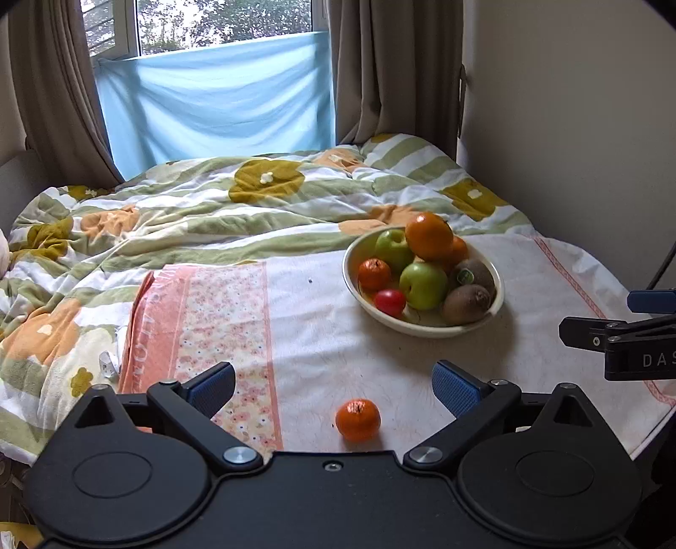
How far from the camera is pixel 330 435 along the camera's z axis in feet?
0.83

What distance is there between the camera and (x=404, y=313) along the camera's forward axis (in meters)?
0.35

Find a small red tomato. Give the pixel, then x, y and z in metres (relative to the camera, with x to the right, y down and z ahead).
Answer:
(390, 302), at (0.061, 0.010, 0.332)

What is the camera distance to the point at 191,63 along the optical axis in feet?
3.47

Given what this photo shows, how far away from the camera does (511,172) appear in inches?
41.92

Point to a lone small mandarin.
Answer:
(358, 419)

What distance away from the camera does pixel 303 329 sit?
0.34m

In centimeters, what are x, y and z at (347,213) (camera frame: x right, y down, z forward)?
(3.9, -22.2, 86.1)

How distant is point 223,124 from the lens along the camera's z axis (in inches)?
51.23

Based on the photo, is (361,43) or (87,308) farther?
(361,43)

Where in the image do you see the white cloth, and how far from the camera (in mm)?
(338,338), 331 mm

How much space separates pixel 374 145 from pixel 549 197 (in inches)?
28.78

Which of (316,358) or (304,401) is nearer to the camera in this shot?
(304,401)

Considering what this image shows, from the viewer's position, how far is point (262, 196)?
0.92 m

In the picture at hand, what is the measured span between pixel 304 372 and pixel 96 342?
0.55 metres

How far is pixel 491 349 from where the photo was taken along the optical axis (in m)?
0.31

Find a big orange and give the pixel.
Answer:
(429, 235)

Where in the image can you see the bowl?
(423,327)

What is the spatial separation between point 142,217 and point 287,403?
0.91 metres

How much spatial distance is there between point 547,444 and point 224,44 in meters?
1.63

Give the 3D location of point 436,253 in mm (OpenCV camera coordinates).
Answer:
(113, -44, 331)

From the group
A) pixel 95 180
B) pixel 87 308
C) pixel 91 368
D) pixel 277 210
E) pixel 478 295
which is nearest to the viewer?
pixel 478 295
